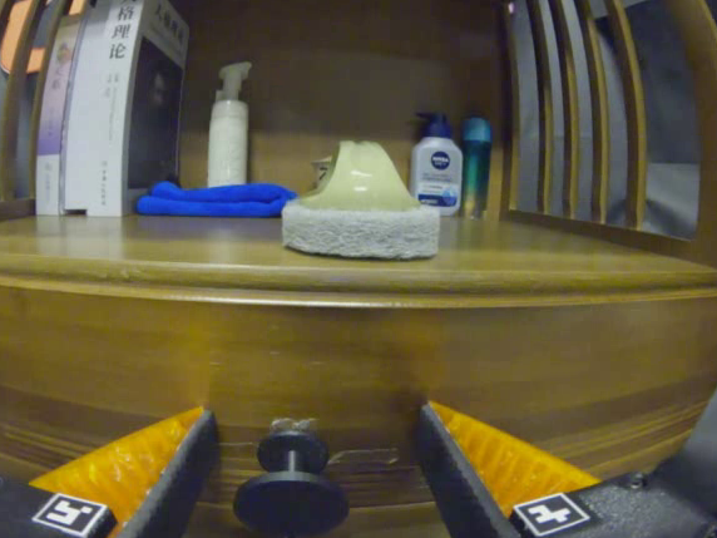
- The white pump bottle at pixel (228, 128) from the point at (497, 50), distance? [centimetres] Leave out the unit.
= 41.6
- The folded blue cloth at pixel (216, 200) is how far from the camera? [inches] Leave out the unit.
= 16.0
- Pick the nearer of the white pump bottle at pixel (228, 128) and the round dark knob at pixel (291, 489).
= round dark knob
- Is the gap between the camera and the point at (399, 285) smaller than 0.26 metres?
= yes
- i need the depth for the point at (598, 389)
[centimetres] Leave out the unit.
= 16.7
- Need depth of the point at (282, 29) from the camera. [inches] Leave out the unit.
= 19.5
